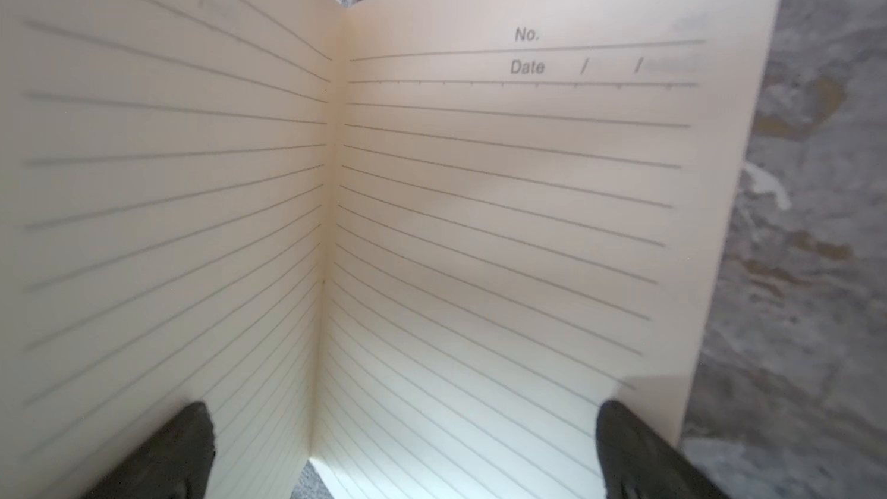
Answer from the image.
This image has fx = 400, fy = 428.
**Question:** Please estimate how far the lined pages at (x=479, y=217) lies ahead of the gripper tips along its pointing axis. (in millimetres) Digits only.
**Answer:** 46

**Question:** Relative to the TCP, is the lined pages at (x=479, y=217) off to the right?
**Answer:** Yes

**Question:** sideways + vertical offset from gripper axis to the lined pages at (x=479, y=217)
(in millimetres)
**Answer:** right: 20, then up: 28

